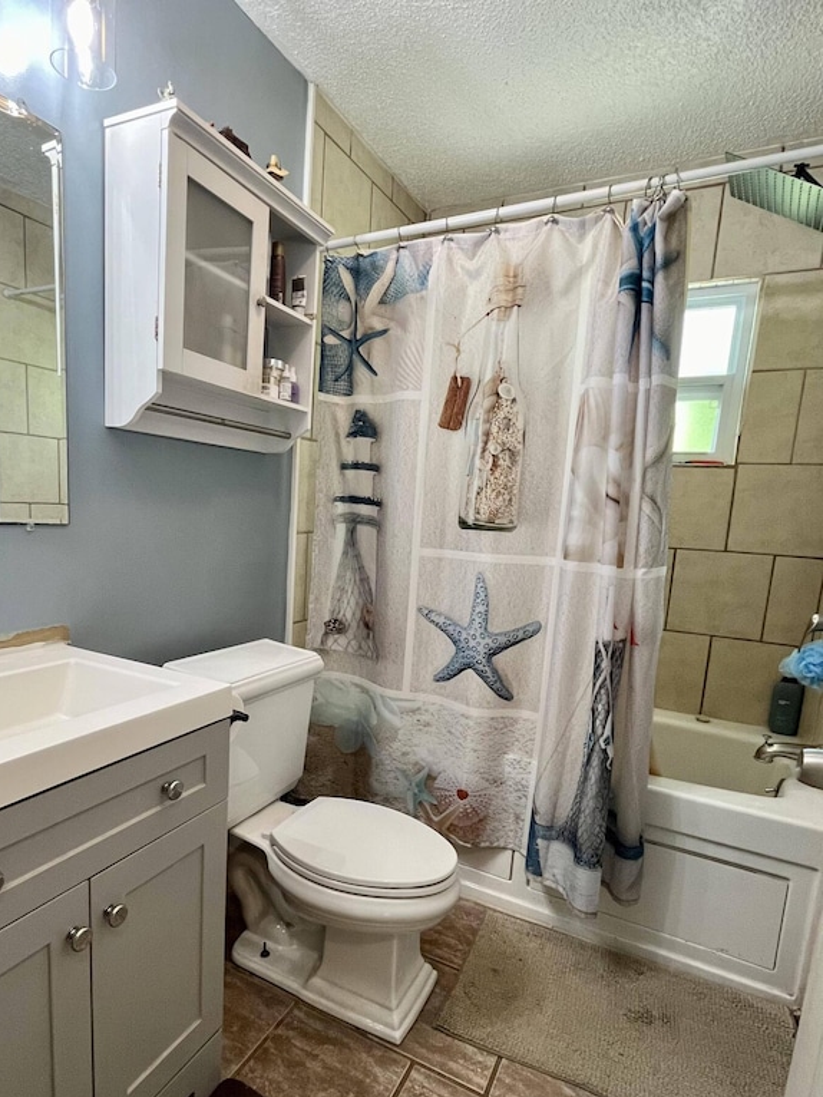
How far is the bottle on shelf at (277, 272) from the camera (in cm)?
162.2
